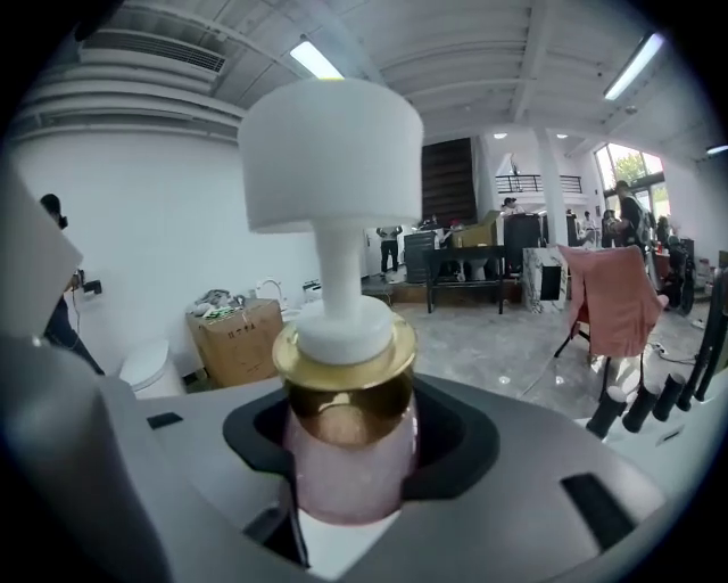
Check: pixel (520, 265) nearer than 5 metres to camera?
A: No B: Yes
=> B
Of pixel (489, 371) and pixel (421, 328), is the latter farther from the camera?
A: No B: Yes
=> B
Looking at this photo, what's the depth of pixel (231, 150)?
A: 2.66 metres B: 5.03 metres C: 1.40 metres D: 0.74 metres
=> C
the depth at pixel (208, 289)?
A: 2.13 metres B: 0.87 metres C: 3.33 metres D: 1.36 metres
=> D
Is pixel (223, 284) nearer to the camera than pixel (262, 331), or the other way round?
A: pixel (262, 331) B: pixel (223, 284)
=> A
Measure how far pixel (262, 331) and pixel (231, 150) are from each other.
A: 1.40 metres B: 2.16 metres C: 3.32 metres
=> B
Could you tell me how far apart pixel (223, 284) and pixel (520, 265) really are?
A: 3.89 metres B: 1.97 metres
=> A
